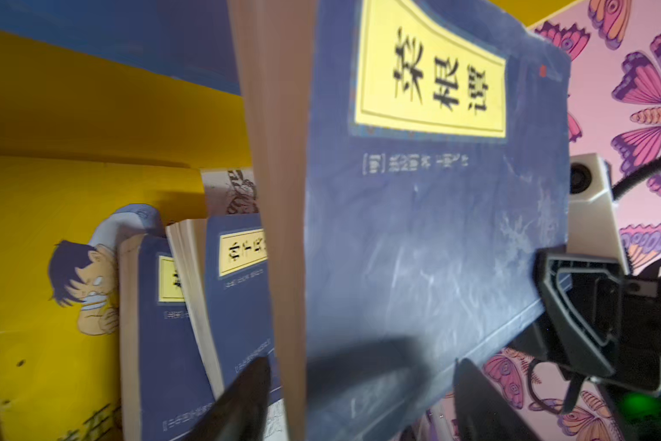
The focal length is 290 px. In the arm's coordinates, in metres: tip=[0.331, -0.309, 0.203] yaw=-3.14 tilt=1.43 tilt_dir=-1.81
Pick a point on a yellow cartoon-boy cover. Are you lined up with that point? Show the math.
Yellow cartoon-boy cover: pixel (51, 214)
Going straight down, the gripper lands at: (358, 376)
Error right in the image ≈ -0.079 m
Error up in the image ≈ 0.092 m
Image right, in the arm's axes = (cos(yaw), sin(yaw)) = (cos(-3.14), sin(-3.14)) = (-1.000, -0.002)
Image up, in the arm's axes = (-sin(yaw), cos(yaw)) = (0.002, -1.000)
Move = error right · image right + error up · image up = -0.079 · (-1.000, -0.002) + 0.092 · (0.002, -1.000) = (0.079, -0.092) m
Goal = tip + move = (0.331, -0.309) + (0.079, -0.092) = (0.410, -0.401) m
Distance to move = √(0.079² + (-0.092)²) = 0.121 m
Lined up (within 0.02 m)? 0.121 ≥ 0.02, so no
